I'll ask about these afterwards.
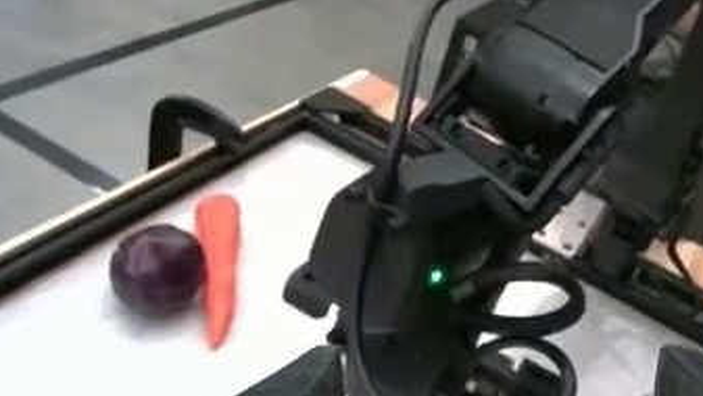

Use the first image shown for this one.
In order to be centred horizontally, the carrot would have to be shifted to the right.
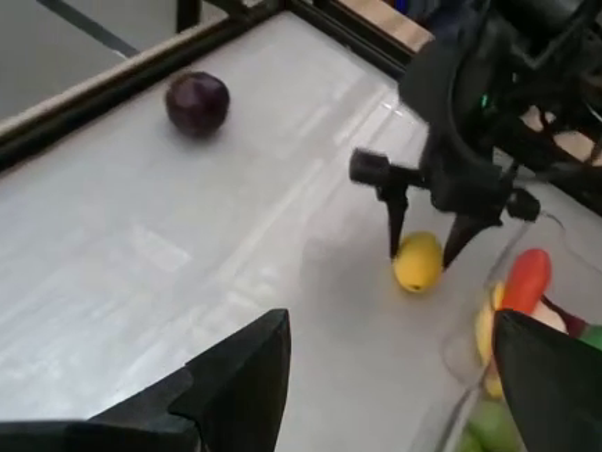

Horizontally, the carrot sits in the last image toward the right.
